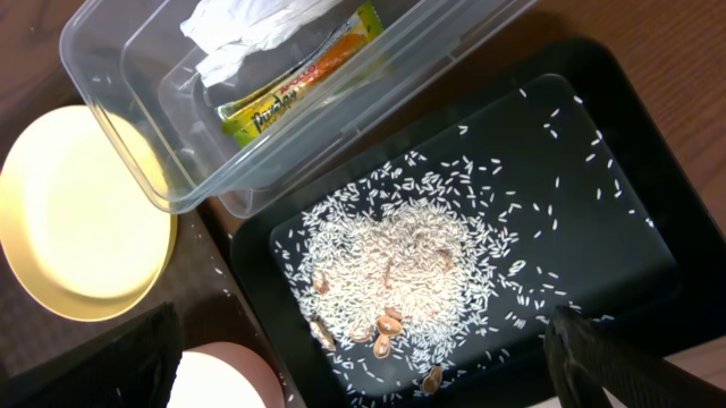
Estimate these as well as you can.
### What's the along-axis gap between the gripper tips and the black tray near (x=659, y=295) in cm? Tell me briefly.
11.7 centimetres along the approach axis.

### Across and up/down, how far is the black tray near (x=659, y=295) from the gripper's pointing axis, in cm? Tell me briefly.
Go 19.1 centimetres right and 8.0 centimetres down.

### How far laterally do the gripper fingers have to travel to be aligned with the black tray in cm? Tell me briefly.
It comes to 19.1 centimetres right.

